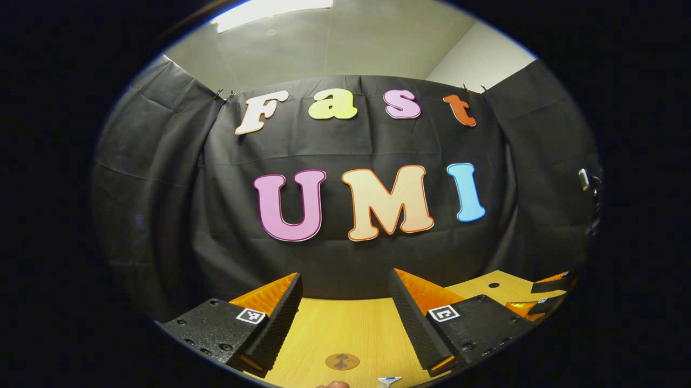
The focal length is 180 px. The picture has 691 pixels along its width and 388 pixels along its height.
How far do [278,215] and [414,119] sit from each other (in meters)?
0.769

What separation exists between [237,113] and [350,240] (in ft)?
3.291

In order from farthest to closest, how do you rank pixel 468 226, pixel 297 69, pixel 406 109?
pixel 297 69 > pixel 406 109 > pixel 468 226

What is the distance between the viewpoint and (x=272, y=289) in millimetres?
102

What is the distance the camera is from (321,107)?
2.448 ft

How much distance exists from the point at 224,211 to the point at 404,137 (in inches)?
34.84

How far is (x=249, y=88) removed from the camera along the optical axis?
3.638 ft

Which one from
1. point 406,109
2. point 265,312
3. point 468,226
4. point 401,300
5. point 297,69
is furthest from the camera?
point 297,69

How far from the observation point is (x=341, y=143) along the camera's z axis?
0.683m

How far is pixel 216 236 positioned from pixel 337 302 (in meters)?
0.636

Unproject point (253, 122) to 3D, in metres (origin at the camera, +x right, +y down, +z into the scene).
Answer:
(-0.488, -0.457, 0.752)

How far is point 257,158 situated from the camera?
0.683 m

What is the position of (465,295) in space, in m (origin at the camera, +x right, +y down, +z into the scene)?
(0.472, 0.436, 0.445)

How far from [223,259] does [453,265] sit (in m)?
1.021

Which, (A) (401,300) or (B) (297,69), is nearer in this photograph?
(A) (401,300)

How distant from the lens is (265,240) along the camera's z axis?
631 millimetres

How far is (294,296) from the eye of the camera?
0.108 meters

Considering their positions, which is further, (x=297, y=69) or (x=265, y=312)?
(x=297, y=69)

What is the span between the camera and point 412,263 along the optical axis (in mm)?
604

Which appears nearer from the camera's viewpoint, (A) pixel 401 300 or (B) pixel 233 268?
(A) pixel 401 300

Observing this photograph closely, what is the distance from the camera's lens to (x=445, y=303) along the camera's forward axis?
75mm

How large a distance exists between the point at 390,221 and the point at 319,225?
0.856 feet

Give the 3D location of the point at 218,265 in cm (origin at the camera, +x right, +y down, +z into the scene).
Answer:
(-59.7, 36.7, 59.5)
